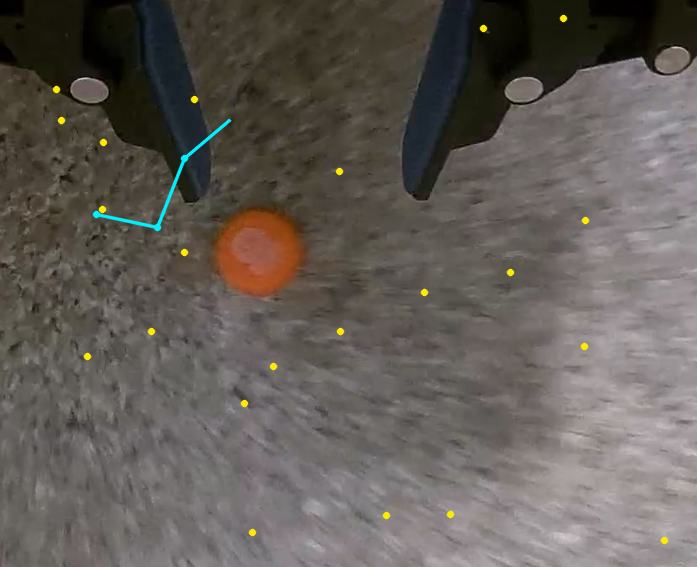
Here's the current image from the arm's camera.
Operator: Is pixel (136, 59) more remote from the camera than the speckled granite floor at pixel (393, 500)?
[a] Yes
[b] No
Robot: b
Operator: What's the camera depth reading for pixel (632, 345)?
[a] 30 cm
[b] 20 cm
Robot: b
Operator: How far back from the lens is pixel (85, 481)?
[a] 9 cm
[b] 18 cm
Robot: b
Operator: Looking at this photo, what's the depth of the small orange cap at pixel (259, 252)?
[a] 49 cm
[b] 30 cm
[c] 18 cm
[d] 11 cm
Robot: c
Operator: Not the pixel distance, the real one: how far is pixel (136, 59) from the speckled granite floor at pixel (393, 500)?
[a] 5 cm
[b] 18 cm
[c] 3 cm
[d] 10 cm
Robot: b
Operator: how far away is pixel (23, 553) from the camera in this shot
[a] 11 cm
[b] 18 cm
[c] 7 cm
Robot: b
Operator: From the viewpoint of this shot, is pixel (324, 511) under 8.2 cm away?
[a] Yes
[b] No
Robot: b
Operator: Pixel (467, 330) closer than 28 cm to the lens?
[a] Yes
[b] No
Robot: a
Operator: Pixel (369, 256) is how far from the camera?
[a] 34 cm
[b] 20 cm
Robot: b
